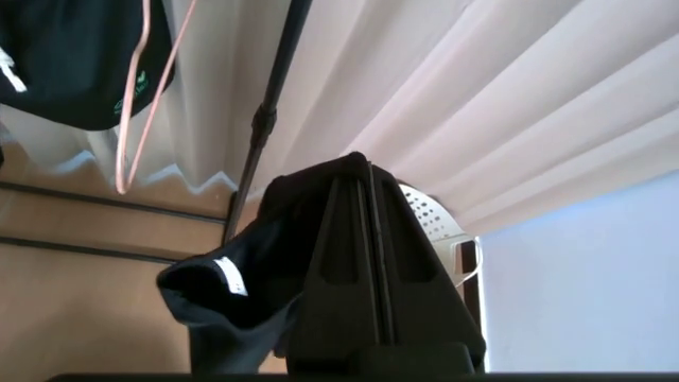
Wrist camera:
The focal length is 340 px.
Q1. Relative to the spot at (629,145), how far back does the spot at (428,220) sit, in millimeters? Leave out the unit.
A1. 447

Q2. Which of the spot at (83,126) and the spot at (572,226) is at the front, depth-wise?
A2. spot at (83,126)

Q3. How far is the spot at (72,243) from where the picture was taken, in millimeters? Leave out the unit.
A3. 1075

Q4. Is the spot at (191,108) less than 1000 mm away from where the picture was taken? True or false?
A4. true

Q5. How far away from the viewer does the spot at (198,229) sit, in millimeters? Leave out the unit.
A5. 1229

